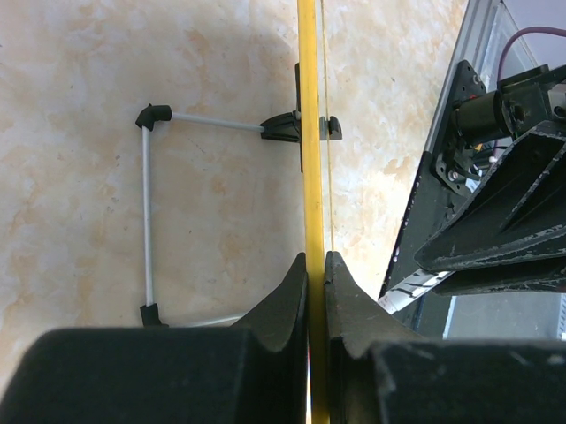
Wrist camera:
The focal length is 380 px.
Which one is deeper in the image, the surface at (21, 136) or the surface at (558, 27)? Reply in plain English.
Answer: The surface at (558, 27).
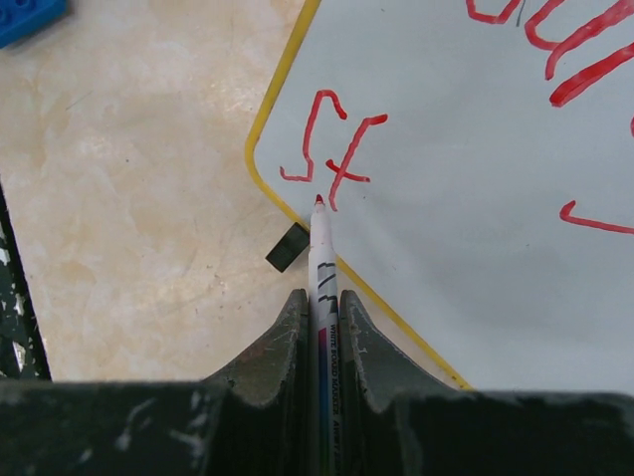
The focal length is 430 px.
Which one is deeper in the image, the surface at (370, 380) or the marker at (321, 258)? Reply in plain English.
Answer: The marker at (321, 258).
